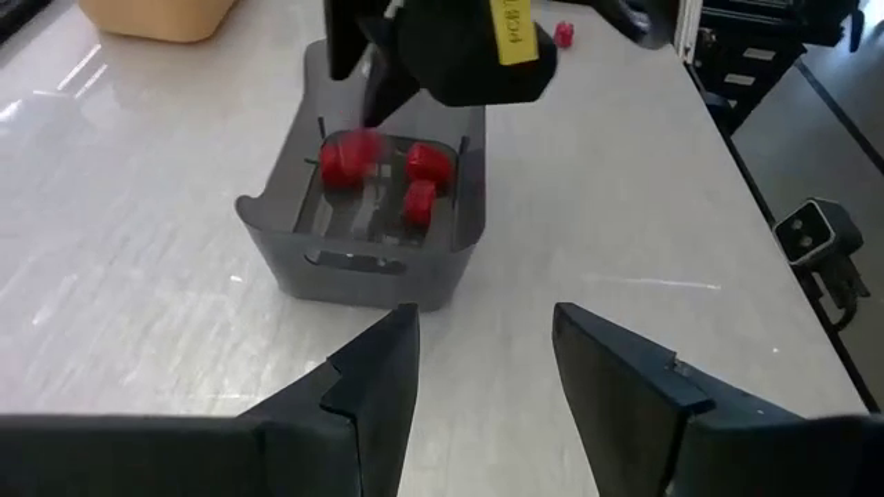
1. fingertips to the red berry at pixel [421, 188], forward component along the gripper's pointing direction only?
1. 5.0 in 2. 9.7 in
2
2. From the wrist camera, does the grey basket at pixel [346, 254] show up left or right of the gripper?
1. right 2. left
2
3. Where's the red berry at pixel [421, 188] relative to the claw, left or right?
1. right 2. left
2
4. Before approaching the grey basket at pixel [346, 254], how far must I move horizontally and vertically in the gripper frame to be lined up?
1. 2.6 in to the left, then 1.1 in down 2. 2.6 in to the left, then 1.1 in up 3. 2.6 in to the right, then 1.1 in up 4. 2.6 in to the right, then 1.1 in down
1
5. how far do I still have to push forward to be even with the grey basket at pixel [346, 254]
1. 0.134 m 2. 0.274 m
1
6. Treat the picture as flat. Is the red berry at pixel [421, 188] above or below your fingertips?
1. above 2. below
1
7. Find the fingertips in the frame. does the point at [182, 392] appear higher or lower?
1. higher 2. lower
2
